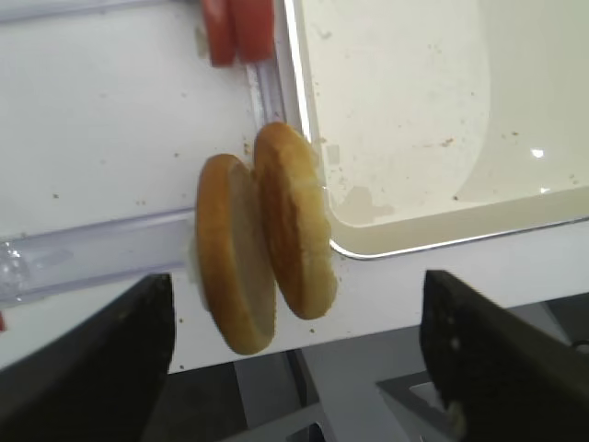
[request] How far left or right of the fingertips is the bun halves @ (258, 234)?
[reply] 0.7 in to the left
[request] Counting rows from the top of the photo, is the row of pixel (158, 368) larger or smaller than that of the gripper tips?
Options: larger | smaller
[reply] larger
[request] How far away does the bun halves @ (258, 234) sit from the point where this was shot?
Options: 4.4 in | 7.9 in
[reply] 7.9 in
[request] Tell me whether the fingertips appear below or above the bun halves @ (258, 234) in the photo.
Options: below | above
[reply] below
